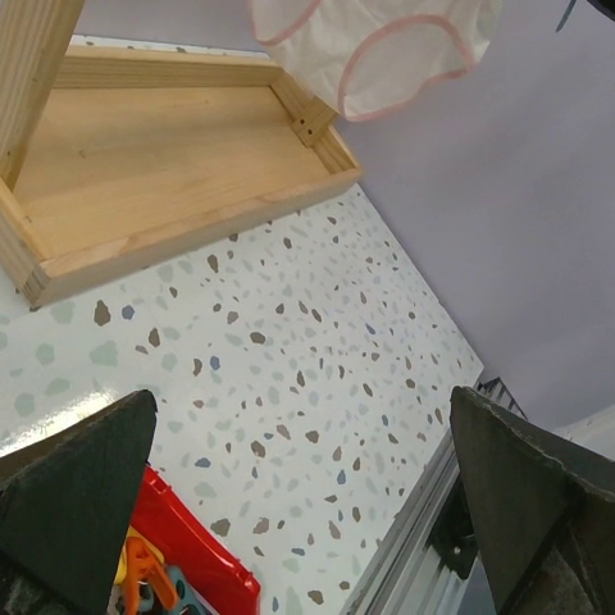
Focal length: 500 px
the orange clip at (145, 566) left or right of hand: left
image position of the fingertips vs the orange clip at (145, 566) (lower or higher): higher
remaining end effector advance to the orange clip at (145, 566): 1.7 cm
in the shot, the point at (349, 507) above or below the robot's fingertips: below
